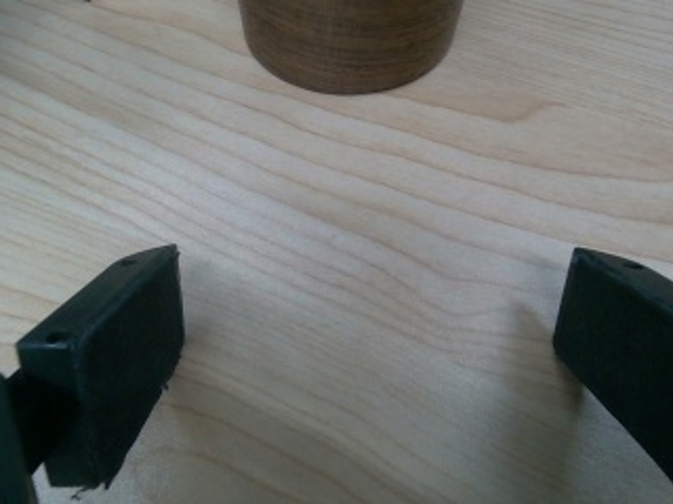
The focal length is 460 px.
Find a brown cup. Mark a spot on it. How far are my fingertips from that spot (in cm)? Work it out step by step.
Where the fingertips would meet: at (359, 278), depth ~ 11.2 cm
Brown cup: at (341, 47), depth ~ 12.1 cm
Ahead = object depth - fingertip depth = 12.1 - 11.2 = 0.9 cm
Right of the fingertips ~ -0.4 cm
Down from the fingertips ~ -6.1 cm
Straight-line distance = sqrt(ahead**2 + right**2 + down**2) = sqrt(0.9**2 + (-0.4)**2 + (-6.1)**2) = 6.2 cm
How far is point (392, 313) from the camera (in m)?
0.105
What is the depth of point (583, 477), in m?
0.090
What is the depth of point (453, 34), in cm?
14.0
